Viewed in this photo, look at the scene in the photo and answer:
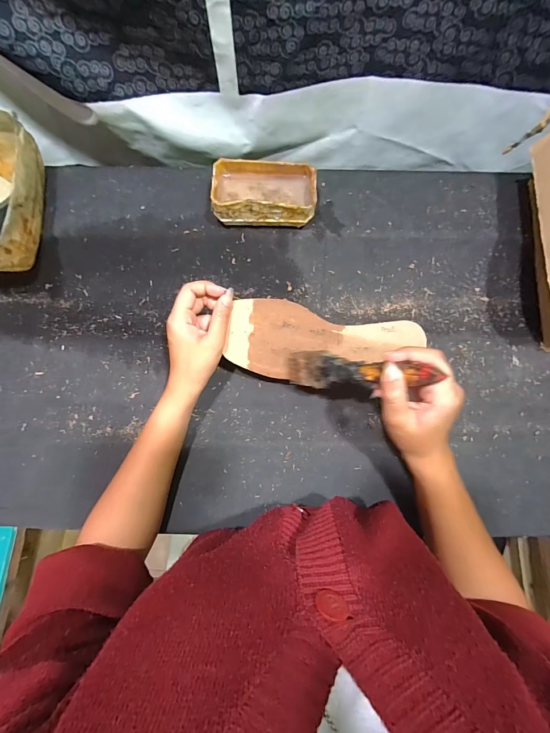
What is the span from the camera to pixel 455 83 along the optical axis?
1.794ft

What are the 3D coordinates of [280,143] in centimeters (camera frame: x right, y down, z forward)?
(1.0, -42.1, 62.9)

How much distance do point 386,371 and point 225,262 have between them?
0.274 metres

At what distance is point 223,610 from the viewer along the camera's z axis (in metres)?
0.189

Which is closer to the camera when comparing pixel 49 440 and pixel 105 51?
pixel 49 440

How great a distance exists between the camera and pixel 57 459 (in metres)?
0.368

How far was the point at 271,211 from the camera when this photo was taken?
0.401 meters

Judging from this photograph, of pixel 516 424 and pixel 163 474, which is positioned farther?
pixel 516 424

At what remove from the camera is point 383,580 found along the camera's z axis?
0.211m

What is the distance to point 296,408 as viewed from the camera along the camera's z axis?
15.23 inches

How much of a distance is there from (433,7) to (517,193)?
0.894 ft

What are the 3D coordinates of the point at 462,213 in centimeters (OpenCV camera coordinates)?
(24.9, -20.4, 44.6)

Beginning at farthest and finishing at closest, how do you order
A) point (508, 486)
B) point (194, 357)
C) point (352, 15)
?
point (352, 15)
point (508, 486)
point (194, 357)

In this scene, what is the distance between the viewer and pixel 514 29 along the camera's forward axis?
0.472m

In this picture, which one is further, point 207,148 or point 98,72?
point 207,148

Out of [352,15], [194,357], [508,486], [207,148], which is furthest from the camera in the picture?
[207,148]

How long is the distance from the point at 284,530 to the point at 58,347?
0.340 meters

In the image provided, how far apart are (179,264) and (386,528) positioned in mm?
390

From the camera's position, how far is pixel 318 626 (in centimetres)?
18.0

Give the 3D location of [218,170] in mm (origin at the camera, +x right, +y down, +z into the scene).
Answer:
(-70, -243, 410)

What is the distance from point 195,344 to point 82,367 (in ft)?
0.548

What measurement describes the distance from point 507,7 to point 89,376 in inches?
28.44

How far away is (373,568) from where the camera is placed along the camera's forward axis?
8.59 inches
